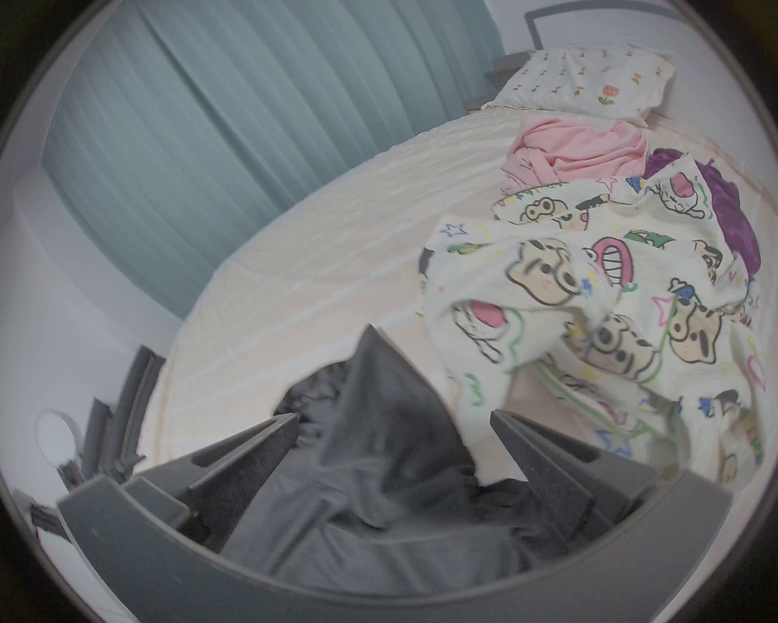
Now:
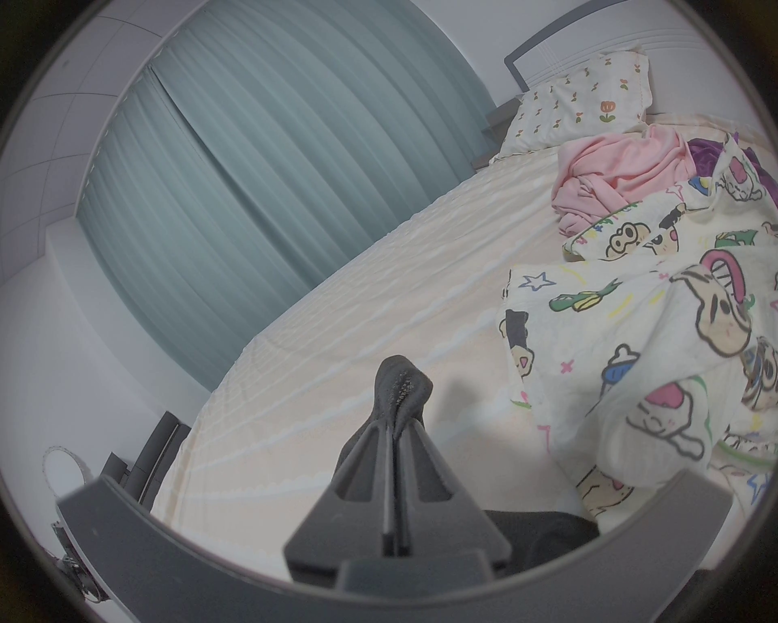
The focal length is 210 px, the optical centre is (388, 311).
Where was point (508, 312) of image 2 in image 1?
[424, 249]
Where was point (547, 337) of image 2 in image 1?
[437, 269]
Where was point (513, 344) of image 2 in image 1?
[419, 272]
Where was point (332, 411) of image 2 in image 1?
[294, 318]
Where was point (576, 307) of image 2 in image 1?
[461, 251]
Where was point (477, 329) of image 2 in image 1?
[408, 260]
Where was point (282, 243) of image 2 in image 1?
[254, 164]
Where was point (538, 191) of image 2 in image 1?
[507, 149]
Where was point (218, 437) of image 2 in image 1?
[196, 354]
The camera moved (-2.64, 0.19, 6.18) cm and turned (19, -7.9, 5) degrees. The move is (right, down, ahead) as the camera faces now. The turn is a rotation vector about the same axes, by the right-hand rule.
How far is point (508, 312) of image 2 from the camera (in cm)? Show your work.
Same point in image 1: (424, 249)
Lens distortion: too large to triangulate
Estimated depth ≈ 13.9 cm
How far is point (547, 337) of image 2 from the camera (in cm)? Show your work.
Same point in image 1: (437, 269)
Lens distortion: too large to triangulate
Estimated depth ≈ 9.9 cm
